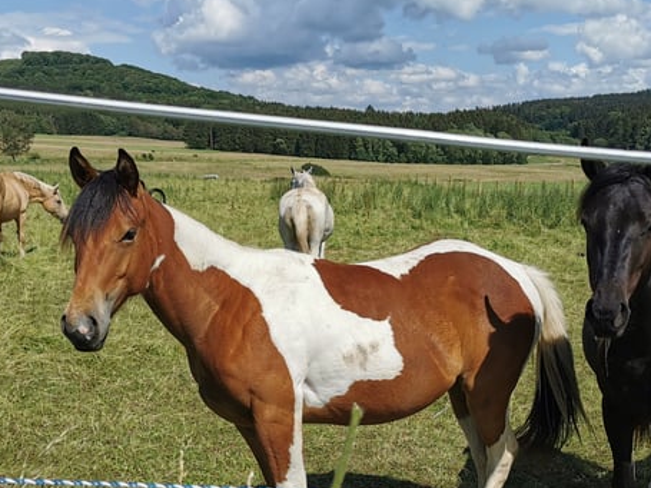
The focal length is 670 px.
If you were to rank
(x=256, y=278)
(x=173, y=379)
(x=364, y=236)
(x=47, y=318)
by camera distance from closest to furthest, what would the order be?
(x=256, y=278)
(x=173, y=379)
(x=47, y=318)
(x=364, y=236)

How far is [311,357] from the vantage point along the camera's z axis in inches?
129

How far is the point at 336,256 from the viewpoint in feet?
44.5

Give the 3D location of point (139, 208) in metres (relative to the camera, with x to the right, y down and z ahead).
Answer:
(-0.85, -0.16, 3.08)

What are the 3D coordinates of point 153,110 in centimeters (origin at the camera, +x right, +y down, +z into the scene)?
(-48, -37, 193)

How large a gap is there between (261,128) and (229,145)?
105 ft

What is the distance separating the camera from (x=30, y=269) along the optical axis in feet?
37.6

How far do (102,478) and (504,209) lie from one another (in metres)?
14.4

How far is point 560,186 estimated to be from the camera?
19.9 m

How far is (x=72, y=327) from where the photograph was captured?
2.75m

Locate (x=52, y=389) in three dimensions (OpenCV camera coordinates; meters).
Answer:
(-2.66, 1.43, 6.41)

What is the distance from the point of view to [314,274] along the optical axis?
3.48 m

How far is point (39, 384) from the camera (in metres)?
6.54

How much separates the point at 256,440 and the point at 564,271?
10042 millimetres

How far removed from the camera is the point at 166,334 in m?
8.16

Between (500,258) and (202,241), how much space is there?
1.76 metres

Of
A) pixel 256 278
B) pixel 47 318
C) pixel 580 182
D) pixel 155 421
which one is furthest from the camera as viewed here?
pixel 580 182

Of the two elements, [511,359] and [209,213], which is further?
[209,213]

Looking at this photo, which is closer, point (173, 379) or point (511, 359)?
point (511, 359)

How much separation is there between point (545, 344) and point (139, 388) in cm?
419

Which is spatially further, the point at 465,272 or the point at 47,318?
the point at 47,318

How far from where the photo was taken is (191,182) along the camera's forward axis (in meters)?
23.6

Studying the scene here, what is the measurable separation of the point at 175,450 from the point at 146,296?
2.44 metres
